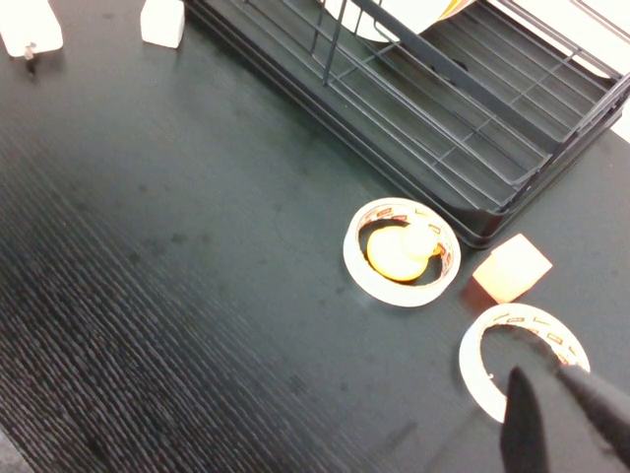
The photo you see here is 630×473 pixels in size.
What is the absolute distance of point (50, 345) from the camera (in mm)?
405

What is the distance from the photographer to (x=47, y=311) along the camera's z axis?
1.369 feet

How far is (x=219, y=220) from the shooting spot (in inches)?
19.04

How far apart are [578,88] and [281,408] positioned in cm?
49.1

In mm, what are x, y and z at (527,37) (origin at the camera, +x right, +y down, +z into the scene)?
(245, -243, 690)

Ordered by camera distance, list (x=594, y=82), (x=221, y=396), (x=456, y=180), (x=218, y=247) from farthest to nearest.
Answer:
(x=594, y=82) → (x=456, y=180) → (x=218, y=247) → (x=221, y=396)

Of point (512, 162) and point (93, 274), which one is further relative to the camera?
point (512, 162)

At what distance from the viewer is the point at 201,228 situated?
18.77 inches

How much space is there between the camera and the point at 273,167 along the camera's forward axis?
524mm

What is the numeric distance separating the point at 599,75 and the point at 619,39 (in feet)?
0.14

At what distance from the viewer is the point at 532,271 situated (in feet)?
1.55

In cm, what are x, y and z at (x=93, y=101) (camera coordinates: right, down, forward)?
(-19.0, -12.9, 52.0)

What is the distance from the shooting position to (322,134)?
0.56 m

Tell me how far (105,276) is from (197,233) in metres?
0.08

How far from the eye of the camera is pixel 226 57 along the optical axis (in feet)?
1.90

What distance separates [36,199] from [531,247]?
0.39 meters

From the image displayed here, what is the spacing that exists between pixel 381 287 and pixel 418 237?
4.8cm

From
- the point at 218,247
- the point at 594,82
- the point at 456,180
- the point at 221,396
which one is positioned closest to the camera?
the point at 221,396

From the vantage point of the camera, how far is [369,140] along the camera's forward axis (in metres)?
0.54

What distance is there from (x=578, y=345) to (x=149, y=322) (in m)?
0.32

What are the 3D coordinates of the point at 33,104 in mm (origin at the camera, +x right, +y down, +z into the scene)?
(-234, -122, 506)

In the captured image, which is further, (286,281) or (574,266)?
(574,266)

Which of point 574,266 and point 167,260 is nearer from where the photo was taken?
point 167,260
